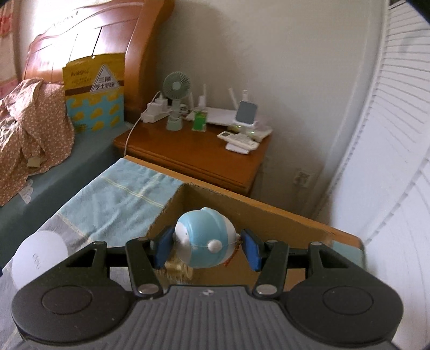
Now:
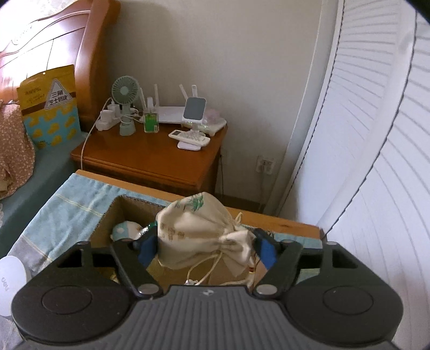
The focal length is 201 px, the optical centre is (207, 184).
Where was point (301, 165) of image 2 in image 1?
[337, 182]
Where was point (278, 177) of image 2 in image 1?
[313, 191]
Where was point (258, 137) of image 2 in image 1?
[299, 149]
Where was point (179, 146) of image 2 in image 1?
[227, 147]
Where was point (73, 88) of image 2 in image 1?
[122, 76]
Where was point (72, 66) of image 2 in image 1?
[123, 54]
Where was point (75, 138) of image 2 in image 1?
[118, 126]
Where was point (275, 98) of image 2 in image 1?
[319, 113]
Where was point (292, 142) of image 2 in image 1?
[331, 157]
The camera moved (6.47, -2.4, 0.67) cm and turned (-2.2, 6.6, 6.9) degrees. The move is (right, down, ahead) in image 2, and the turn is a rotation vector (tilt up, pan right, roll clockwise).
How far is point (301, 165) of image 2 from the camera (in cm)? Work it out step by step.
In image 1: (337, 182)
Lens distortion: too large to triangulate
Depth ≈ 75.0 cm
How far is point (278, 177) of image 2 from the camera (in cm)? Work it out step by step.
In image 1: (313, 191)
Lens distortion: too large to triangulate
Depth ≈ 90.1 cm
